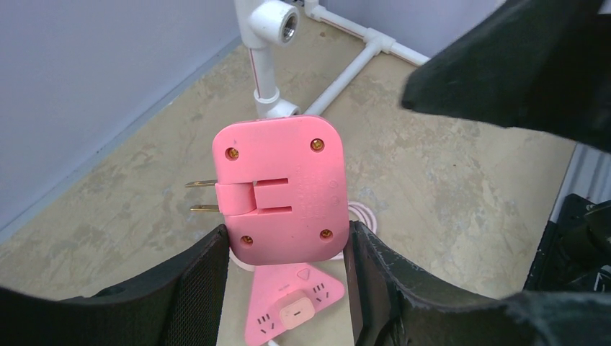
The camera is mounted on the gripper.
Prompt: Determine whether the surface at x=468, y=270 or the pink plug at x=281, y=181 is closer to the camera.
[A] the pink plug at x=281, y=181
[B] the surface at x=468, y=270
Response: [A]

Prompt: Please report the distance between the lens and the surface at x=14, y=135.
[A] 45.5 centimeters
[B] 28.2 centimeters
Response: [A]

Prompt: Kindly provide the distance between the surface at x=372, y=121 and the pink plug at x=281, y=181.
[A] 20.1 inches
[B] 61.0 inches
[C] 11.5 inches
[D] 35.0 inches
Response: [A]

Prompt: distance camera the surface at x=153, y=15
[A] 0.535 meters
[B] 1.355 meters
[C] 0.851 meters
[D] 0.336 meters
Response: [A]

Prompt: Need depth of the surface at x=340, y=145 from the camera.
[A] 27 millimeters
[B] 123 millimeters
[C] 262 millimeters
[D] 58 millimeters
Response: [B]

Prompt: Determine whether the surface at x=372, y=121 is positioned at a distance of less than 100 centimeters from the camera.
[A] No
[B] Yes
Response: [B]

